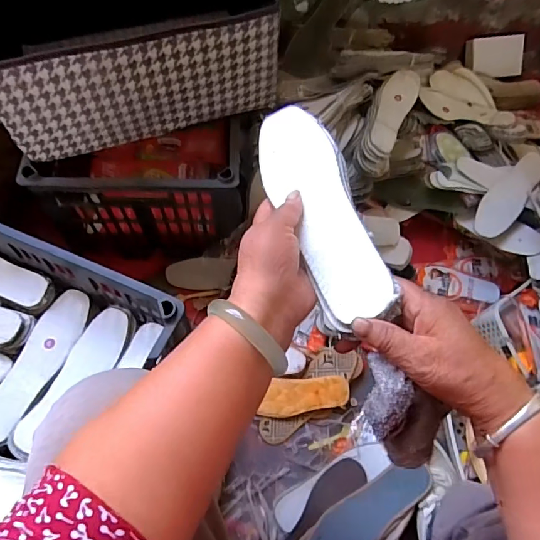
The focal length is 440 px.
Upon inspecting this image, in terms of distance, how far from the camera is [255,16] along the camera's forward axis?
59.2cm

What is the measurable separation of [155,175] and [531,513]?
83.8 cm

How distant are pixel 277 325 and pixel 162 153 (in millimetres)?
727

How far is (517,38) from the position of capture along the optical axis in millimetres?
1180

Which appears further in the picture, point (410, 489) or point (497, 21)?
point (497, 21)

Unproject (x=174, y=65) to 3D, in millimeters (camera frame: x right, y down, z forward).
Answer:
(-133, -283, 603)

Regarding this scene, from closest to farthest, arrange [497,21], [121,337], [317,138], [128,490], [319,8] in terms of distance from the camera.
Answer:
[128,490] → [317,138] → [121,337] → [319,8] → [497,21]

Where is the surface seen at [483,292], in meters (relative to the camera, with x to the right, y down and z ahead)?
(0.449, 0.047, 0.917)

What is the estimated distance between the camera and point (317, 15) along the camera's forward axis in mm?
1014

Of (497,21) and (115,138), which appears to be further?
(497,21)

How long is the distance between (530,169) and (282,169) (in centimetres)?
72.9

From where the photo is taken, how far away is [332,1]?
1007 mm

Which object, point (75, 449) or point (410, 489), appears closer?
point (75, 449)

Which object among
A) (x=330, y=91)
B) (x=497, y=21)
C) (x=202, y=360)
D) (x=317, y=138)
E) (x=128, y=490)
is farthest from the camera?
(x=497, y=21)

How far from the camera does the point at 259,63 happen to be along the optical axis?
65.9cm

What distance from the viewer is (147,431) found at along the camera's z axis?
0.902 ft

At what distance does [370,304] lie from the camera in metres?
0.331

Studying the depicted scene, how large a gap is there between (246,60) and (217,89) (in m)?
0.061

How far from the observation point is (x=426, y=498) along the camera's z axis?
0.686 meters

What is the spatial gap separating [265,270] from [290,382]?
0.508 meters

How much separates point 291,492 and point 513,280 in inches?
24.97

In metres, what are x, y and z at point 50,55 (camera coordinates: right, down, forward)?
(-0.273, -0.267, 0.544)

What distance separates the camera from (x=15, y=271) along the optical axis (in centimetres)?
69.6
